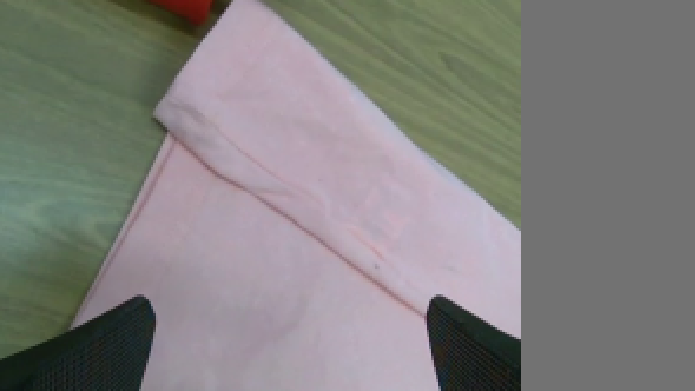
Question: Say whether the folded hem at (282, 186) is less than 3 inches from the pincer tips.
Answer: No

